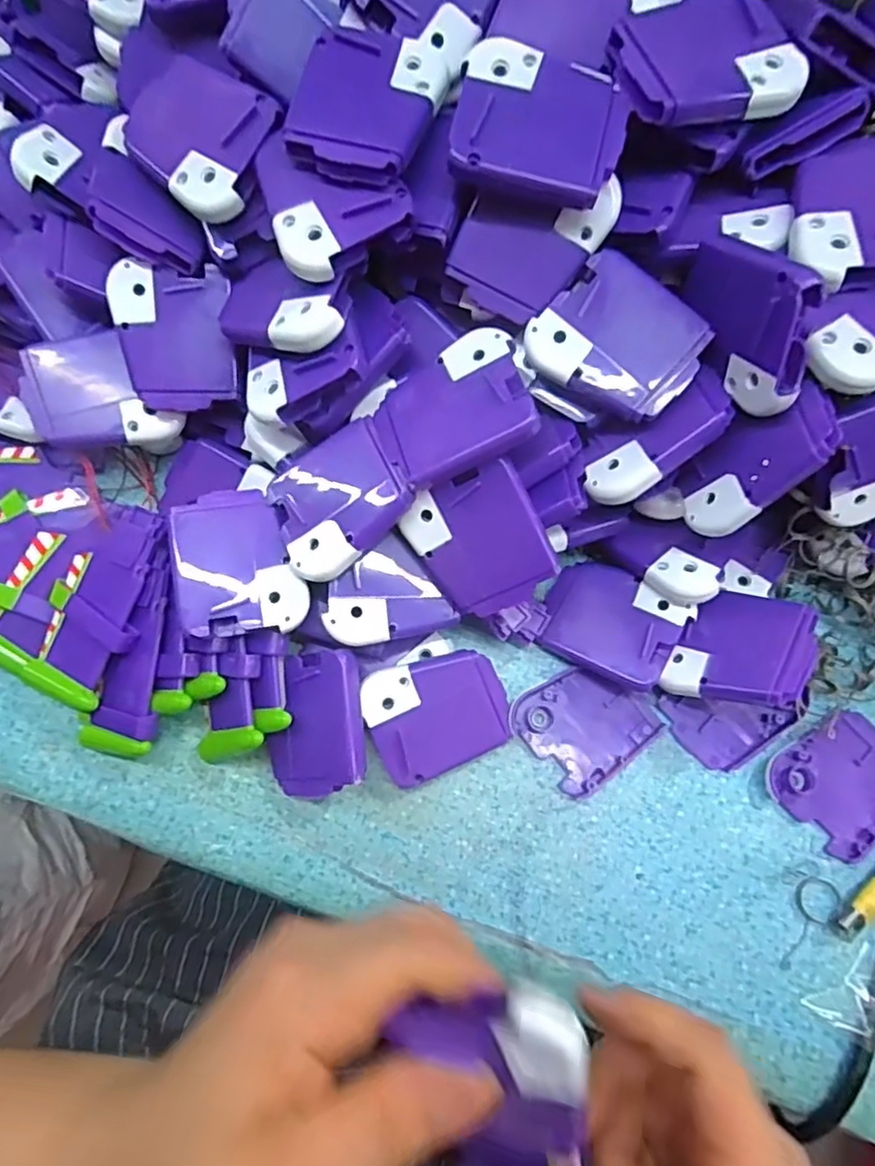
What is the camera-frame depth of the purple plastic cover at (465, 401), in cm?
25.5
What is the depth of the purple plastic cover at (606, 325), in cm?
25.4
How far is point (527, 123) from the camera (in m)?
0.229
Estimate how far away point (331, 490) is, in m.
0.264
